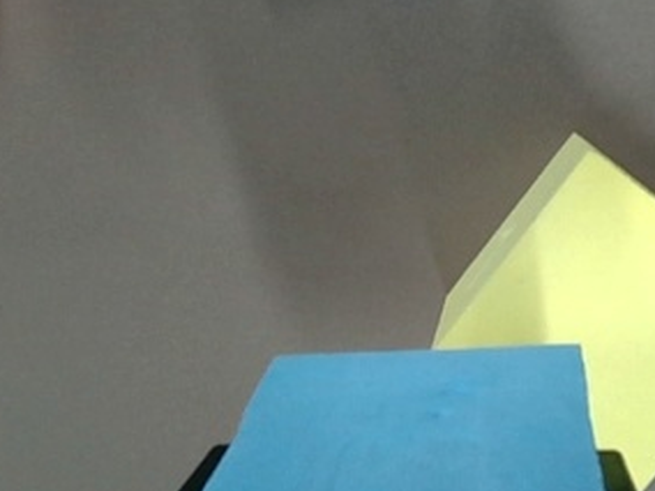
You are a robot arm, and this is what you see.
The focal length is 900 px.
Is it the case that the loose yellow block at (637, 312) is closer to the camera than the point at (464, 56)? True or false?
True

